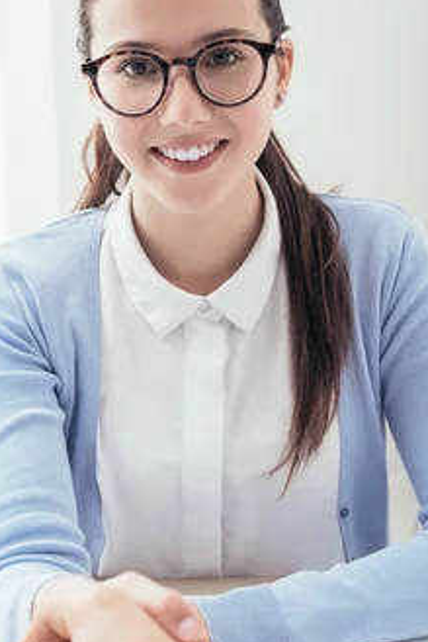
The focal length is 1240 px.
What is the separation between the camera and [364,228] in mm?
1396

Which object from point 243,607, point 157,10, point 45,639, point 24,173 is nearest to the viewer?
point 45,639

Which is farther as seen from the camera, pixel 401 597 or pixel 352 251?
pixel 352 251

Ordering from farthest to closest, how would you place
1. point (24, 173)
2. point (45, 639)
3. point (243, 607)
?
point (24, 173) > point (243, 607) > point (45, 639)

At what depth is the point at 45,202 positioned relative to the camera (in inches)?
106

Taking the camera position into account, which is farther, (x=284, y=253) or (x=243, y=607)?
(x=284, y=253)

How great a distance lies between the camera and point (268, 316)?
136 cm

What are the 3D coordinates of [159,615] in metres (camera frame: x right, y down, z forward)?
(-0.03, 0.18, 0.76)

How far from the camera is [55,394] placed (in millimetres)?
1299

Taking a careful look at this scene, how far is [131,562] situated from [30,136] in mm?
1503

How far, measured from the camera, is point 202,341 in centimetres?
132

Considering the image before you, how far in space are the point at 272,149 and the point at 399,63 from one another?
6.45 feet

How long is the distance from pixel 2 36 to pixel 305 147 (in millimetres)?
968

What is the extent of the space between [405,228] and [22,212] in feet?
4.65

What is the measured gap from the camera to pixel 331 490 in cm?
133

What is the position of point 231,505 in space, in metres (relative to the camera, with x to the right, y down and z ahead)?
(0.02, 0.20, 1.32)

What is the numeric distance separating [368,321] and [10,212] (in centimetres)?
145

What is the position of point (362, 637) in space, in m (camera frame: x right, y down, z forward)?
(0.12, 0.26, 1.02)

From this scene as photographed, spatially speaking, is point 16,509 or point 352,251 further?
point 352,251

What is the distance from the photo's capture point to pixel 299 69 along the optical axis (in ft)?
10.5

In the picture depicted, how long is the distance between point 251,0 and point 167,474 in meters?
0.49

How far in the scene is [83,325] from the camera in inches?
51.7

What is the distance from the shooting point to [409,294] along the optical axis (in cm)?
135
